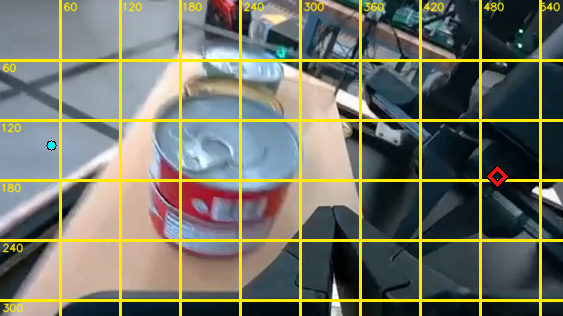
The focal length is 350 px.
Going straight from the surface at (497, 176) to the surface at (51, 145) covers 72.9 inches.
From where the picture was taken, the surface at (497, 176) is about 7.1 inches away.
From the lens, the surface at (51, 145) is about 64.0 inches away.
